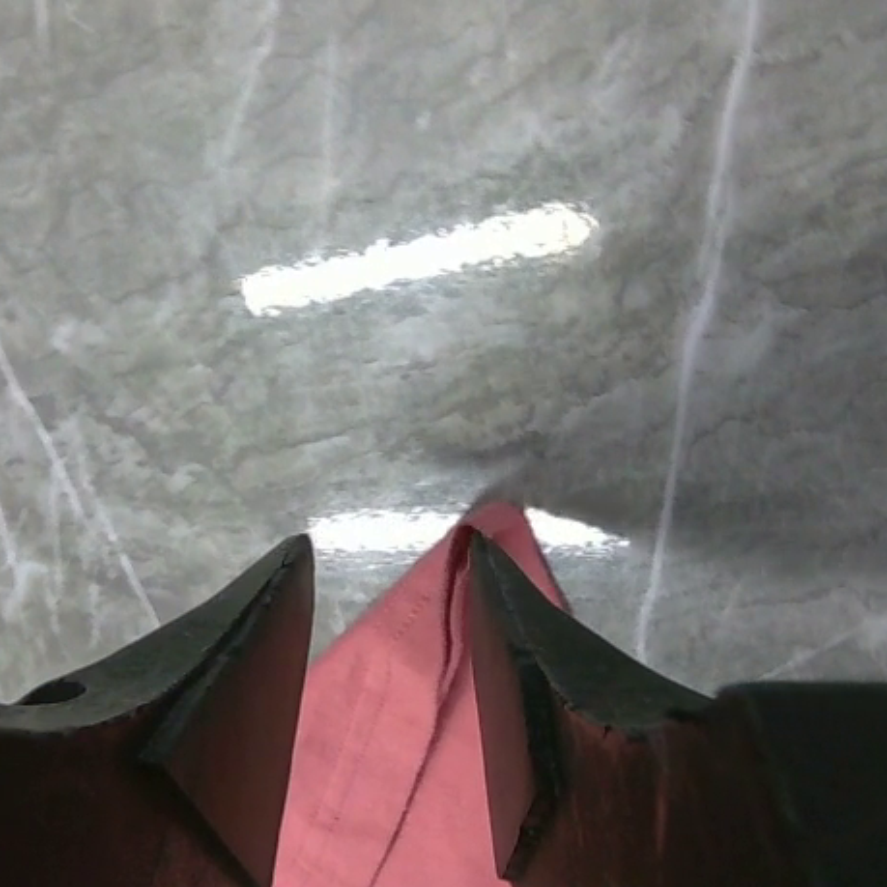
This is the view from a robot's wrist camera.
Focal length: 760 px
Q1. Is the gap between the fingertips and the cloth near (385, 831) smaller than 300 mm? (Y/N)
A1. Y.

